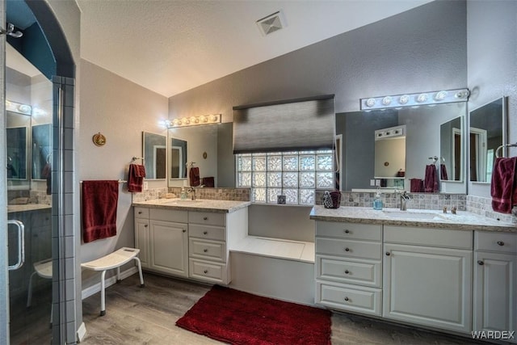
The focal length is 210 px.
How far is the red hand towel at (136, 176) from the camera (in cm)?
256.1
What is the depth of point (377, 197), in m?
2.155
